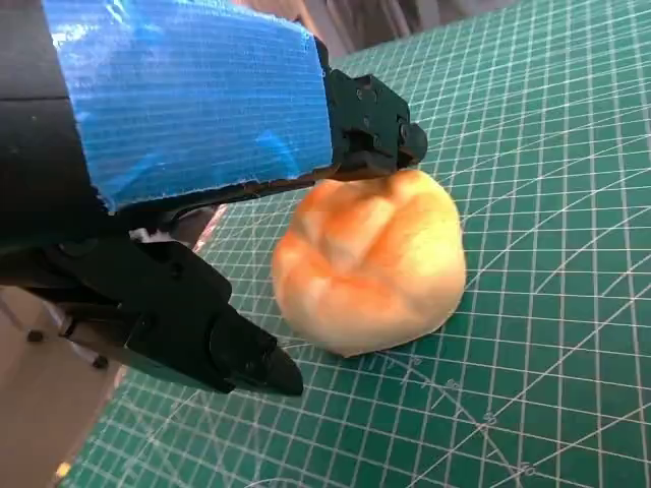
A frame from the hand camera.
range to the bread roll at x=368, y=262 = 13.3 cm
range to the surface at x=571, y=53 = 20.8 cm
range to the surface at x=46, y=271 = 6.5 cm
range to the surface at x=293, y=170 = 7.5 cm
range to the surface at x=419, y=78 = 26.1 cm
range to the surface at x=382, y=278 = 13.1 cm
